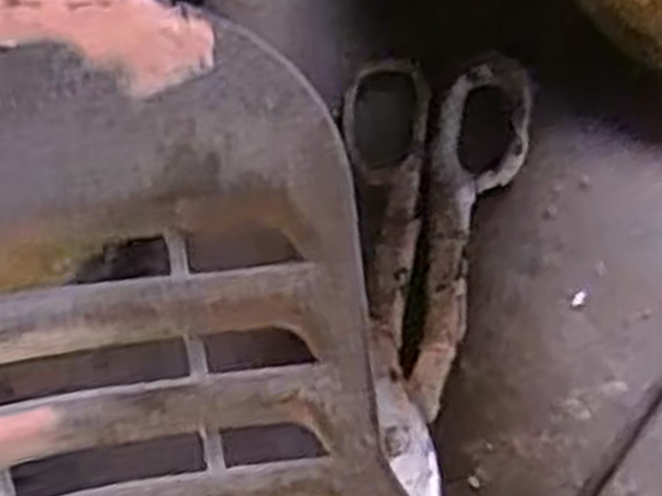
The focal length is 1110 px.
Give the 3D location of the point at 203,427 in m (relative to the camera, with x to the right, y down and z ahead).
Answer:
(-0.034, 0.049, 0.312)

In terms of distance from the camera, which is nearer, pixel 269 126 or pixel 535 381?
pixel 269 126

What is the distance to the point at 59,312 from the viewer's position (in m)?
0.29

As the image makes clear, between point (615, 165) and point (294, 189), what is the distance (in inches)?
12.17

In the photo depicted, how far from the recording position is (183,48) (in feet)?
0.87

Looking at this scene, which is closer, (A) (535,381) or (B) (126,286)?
(B) (126,286)

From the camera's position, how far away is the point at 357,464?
30.7 centimetres

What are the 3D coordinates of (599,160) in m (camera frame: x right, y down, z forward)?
(0.136, -0.044, 0.549)

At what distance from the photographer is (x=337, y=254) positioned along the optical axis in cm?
28.5

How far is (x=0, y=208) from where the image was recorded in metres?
0.28

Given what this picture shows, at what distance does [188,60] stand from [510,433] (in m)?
0.28

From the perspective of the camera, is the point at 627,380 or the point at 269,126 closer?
the point at 269,126

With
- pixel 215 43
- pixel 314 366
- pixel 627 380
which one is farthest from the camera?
pixel 627 380

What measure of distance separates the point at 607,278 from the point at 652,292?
0.02 meters

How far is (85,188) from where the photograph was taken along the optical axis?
27.7 centimetres

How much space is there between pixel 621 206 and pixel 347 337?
0.28 meters

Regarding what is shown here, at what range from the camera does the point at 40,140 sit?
271 millimetres

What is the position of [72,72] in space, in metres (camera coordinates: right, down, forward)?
(-0.058, -0.040, 0.265)

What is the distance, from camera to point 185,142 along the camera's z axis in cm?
27.3

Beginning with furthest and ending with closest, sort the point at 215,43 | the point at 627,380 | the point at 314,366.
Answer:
the point at 627,380 → the point at 314,366 → the point at 215,43

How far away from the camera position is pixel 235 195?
11.01 inches

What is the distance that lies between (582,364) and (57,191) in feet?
0.98

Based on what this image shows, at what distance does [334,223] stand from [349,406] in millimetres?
52
